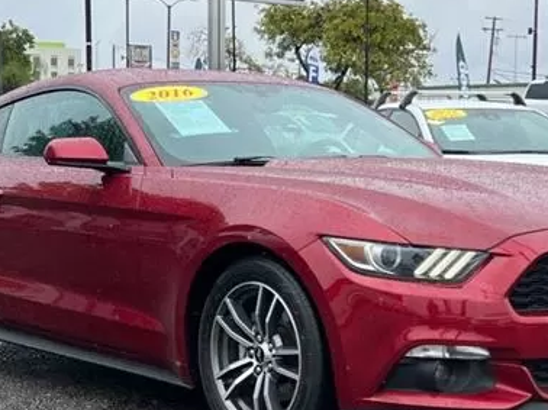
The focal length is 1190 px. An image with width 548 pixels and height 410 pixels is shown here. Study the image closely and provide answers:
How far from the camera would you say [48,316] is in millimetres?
5228

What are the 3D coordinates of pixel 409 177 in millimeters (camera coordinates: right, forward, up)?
(512, 4478, 104)

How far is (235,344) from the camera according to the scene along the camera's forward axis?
443 centimetres

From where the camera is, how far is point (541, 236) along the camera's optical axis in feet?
12.7

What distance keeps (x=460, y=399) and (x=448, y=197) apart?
28.1 inches

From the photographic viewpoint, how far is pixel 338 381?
3972 mm

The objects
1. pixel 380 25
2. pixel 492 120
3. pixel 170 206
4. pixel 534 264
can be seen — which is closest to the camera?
pixel 534 264

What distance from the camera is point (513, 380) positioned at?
3810 millimetres

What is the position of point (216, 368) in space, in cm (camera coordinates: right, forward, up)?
(-22, 448, -62)

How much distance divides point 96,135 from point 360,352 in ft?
6.19

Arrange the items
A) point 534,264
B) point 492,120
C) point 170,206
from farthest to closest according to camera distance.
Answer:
point 492,120 > point 170,206 > point 534,264

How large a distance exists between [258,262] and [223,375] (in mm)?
497

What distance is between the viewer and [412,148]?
18.3ft

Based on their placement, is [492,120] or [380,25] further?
[380,25]

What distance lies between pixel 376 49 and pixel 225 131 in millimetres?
53551

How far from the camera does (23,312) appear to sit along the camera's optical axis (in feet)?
17.7

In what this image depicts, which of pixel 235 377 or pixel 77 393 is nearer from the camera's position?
pixel 235 377

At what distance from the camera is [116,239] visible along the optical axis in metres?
4.83

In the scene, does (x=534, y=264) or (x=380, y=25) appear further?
(x=380, y=25)

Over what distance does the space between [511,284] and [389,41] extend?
5472 cm

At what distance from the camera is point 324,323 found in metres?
4.01

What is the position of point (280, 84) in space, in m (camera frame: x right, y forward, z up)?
(0.03, 5.70, 0.57)

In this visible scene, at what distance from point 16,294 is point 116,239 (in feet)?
2.69
